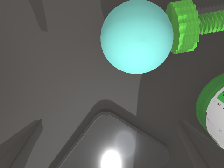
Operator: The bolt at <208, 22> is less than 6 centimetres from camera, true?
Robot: No.
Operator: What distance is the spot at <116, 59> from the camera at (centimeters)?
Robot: 10.0 centimetres.
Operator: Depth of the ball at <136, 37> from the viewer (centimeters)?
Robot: 9.1 centimetres.
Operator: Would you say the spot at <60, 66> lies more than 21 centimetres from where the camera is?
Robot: No.
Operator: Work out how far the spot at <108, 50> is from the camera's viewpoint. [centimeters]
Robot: 10.1 centimetres.
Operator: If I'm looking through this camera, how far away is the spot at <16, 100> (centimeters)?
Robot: 14.4 centimetres.
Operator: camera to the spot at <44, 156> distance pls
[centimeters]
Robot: 16.1 centimetres.
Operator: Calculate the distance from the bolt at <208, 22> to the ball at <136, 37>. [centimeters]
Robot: 4.7 centimetres.
